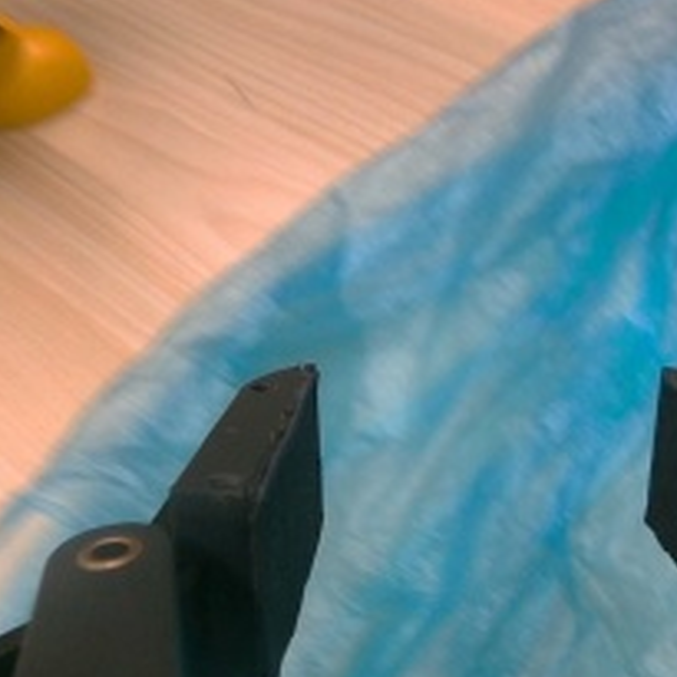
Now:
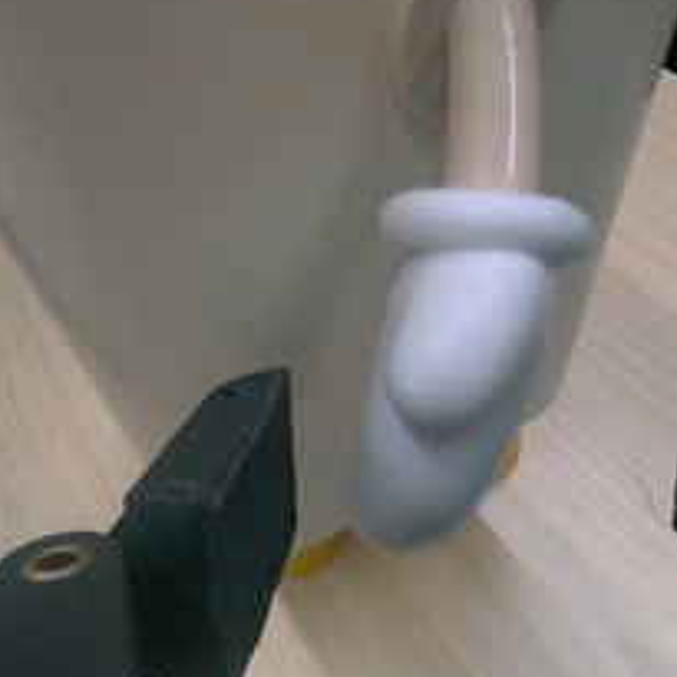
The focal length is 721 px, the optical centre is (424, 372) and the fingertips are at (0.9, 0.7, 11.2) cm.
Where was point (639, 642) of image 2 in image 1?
[229, 213]
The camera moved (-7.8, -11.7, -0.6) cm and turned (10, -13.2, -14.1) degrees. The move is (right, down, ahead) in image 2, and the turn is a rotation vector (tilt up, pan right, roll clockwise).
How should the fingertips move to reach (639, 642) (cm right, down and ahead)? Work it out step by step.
In image 1: (229, 213)
Lens distortion: small
With the camera's turn undone = (229, 213) rotated by (-10, 13.2, 14.1) degrees = (428, 323)
Parallax in y = 323 - 642 = -319 px
Pixels from centre = 323 - 372 = -49 px
Depth = (focal length * move down - pixels from centre * move ahead) / parallax = (721 * (-11.7) - (-49) * (-0.6)) / (-319) = (-8435.7 - 29.4) / (-319) = -8465.1 / (-319) = 26.5 cm
Right of the camera = (x - centre x) * depth / focal length = (639 - 424) * 26.5 / 721 = 7.9 cm
Down from the camera = (y - centre y) * depth / focal length = (642 - 372) * 26.5 / 721 = 9.9 cm
Offset = (right, down, depth) - fingertips = (7.9, 9.9, 26.5) - (0.9, 0.7, 11.2) = (7.0, 9.2, 15.3) cm
Between the fingers? no
